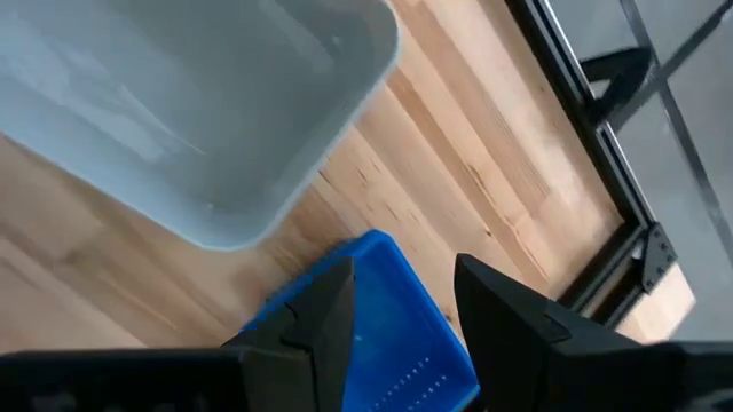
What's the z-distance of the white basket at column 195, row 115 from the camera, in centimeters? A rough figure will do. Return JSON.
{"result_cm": 26}

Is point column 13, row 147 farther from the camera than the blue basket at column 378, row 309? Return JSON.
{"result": false}

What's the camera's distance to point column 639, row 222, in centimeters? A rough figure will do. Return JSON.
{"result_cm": 42}

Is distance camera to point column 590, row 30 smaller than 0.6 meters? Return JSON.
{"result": false}

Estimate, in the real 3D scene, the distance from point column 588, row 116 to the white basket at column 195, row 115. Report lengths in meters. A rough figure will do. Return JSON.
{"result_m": 0.36}

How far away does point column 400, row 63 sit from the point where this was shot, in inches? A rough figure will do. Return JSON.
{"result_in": 12}

